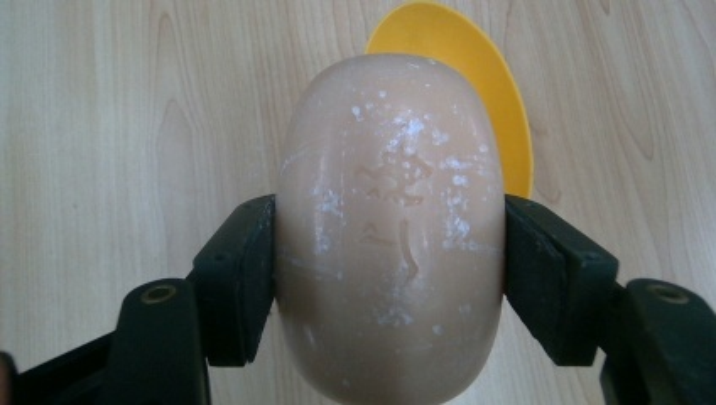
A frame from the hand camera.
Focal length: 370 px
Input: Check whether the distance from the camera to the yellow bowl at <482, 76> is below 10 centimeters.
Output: no
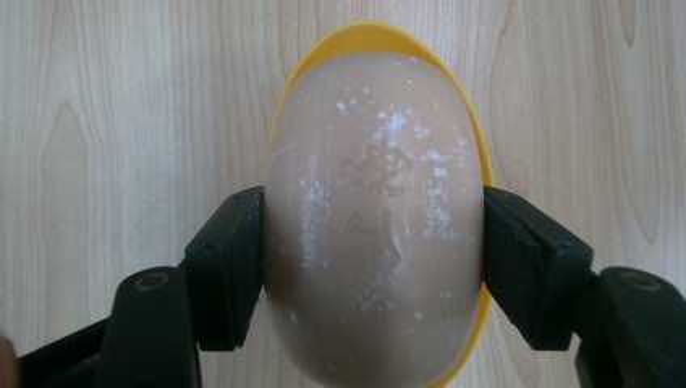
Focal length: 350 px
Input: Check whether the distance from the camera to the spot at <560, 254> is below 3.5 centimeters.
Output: no
